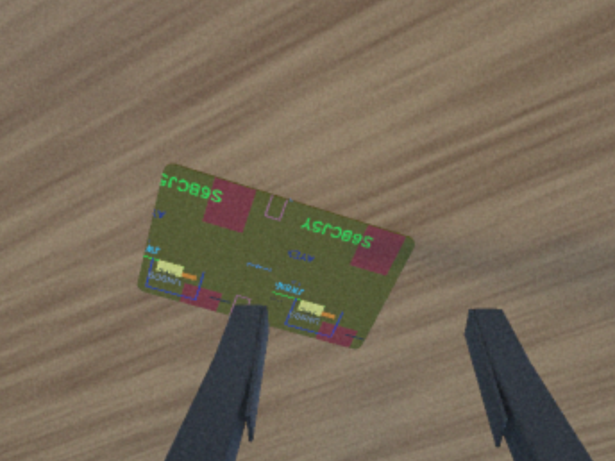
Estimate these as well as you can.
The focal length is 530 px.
closest between the surface at column 376, row 397 and the surface at column 229, row 199:
The surface at column 229, row 199
depth at the card at column 269, row 258:
18.5 centimetres
estimated depth of the surface at column 496, row 133:
15.7 centimetres
measured depth of the surface at column 101, row 122:
16.1 centimetres
the surface at column 34, row 22 depth value:
14.5 centimetres
the surface at column 394, row 345 z distance from camera:
20.6 centimetres
Distance (the card at column 269, row 258, the surface at column 376, row 397):
8.1 centimetres
